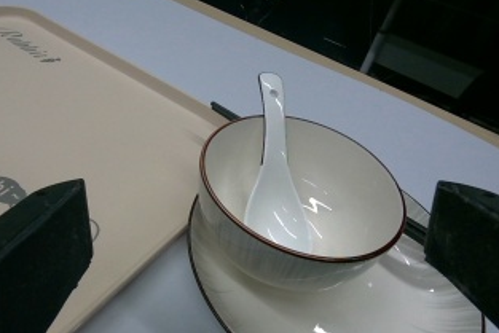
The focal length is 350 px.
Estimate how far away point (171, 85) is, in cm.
34.9
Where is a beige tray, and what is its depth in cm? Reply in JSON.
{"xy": [19, 107], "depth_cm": 29.9}
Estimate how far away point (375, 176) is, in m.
0.213
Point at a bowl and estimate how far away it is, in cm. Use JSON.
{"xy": [351, 198], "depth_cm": 22.7}
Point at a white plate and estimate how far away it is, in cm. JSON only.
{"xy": [396, 316], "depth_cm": 21.2}
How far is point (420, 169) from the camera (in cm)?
34.8
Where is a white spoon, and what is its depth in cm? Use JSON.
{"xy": [273, 214], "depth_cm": 21.8}
